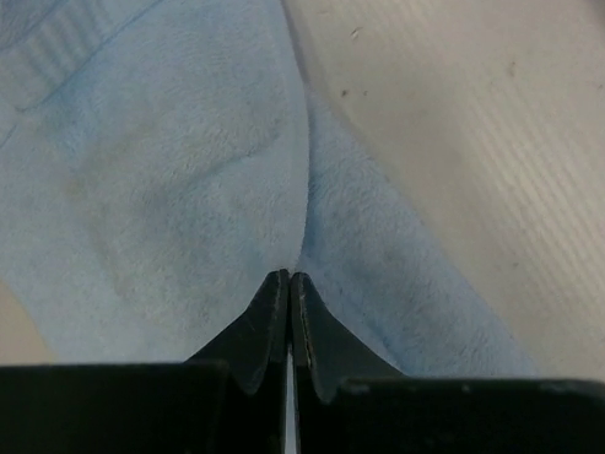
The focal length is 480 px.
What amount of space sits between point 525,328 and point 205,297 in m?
0.11

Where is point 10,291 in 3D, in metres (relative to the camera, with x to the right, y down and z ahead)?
(-0.124, 0.027, 0.201)

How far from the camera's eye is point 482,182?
14.9 centimetres

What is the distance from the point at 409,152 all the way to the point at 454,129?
0.01m

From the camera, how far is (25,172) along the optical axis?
0.608ft

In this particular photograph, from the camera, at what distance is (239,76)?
15.4 centimetres

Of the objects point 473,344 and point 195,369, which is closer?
point 195,369

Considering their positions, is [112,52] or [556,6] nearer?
[556,6]

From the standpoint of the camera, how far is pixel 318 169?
15.7 centimetres

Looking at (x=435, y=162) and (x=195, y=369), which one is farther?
(x=435, y=162)

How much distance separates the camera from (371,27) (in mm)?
148

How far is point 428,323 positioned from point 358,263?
0.097 feet

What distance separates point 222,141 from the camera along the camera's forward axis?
0.16m

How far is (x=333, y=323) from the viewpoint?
0.10 metres

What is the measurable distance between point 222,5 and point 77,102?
0.199 ft

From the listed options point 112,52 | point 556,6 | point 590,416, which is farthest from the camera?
point 112,52

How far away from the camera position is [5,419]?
3.1 centimetres

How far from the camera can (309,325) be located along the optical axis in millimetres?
99

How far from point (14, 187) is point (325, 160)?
0.13 metres

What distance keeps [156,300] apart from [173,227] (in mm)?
29

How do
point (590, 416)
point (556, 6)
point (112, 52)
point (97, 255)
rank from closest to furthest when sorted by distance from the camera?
point (590, 416)
point (556, 6)
point (112, 52)
point (97, 255)

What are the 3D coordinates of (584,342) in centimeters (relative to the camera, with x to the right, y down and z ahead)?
(8.8, 3.6, 15.1)

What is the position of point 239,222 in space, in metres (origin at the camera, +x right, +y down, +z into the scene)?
(-0.021, -0.001, 0.161)
